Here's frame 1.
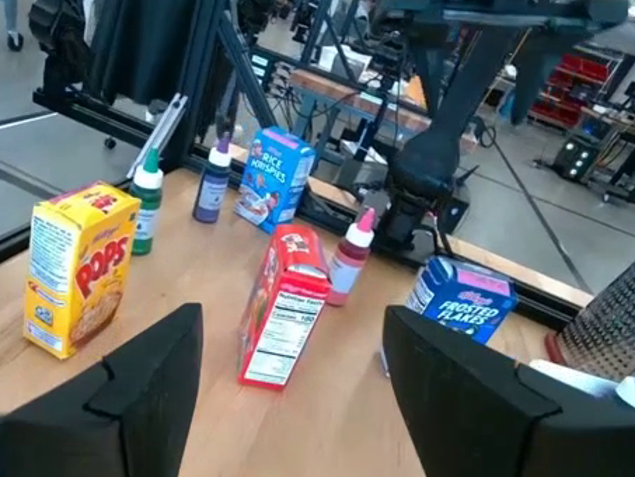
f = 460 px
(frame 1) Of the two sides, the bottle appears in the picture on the left.
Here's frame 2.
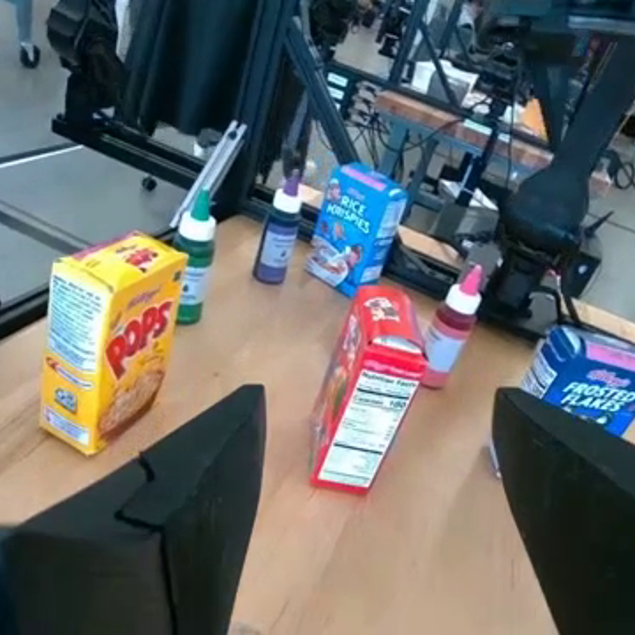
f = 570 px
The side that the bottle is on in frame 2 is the left.
